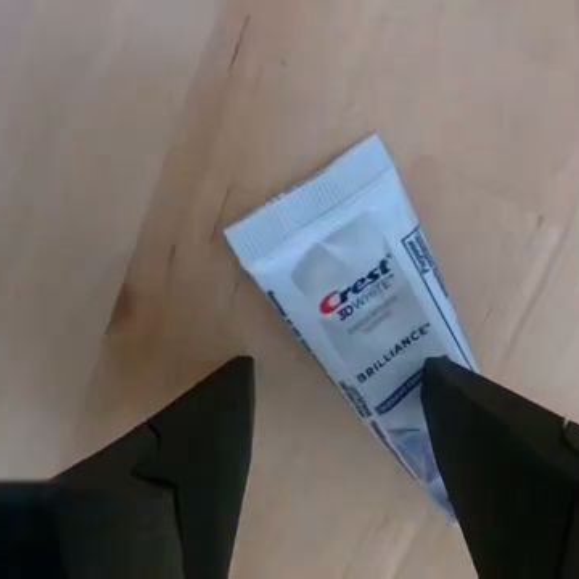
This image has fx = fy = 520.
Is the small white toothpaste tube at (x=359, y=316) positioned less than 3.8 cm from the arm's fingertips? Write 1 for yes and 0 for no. 1
